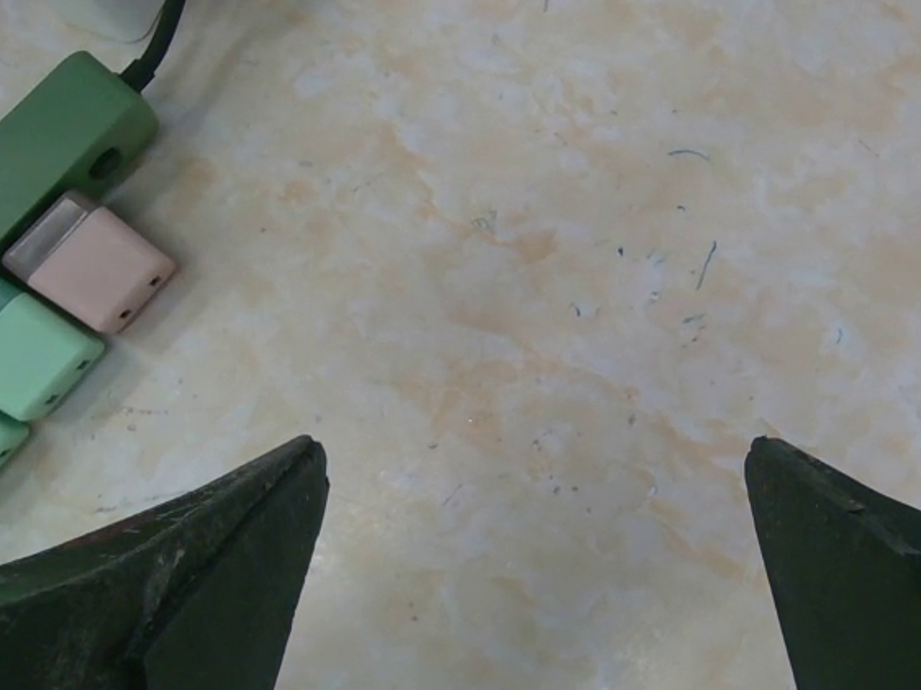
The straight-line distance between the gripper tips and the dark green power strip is 264 millimeters.
